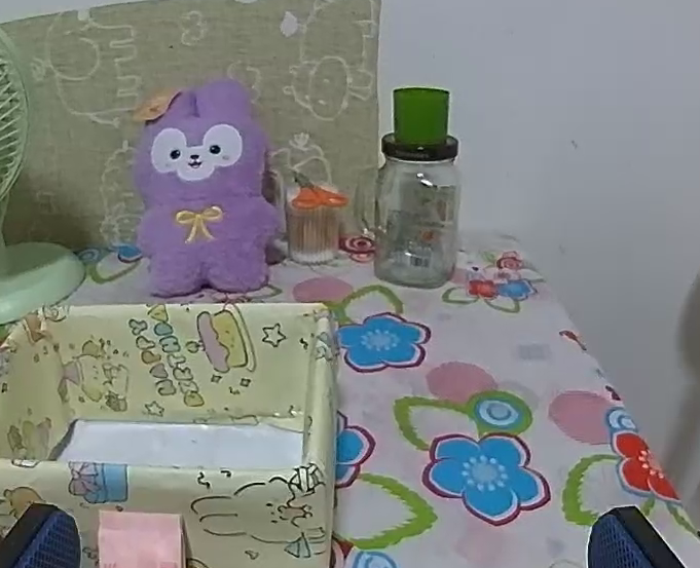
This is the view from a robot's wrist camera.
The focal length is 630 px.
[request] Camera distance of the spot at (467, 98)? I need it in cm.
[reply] Roughly 67.8 cm.
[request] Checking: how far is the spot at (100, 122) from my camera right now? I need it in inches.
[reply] It's 26.1 in away.
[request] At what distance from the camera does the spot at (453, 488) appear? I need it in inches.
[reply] I'd estimate 14.6 in.
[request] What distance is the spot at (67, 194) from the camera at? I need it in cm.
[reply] It's 69.5 cm away.
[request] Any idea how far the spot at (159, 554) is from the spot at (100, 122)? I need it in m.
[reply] About 0.551 m, straight-line.
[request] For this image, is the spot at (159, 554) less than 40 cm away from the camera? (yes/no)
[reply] yes
